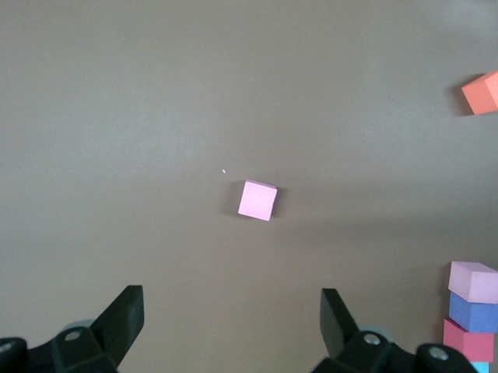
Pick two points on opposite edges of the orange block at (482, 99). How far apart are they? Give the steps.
Physical span ≈ 6.9 cm
Edge pixels: (479, 77), (485, 113)
Apparent span = sqrt((485 - 479)^2 + (113 - 77)^2) = 36 px
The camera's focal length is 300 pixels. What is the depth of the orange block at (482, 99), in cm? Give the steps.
Distance from the camera = focal length * physical span / apparent span = 300 * 6.9 / 36 = 57.5 cm
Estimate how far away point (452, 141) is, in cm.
61.3
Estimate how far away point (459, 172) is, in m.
0.620
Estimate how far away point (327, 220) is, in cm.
62.8
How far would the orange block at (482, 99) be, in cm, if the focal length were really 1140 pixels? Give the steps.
Distance from the camera = focal length * physical span / apparent span = 1140 * 6.9 / 36 = 218.5 cm
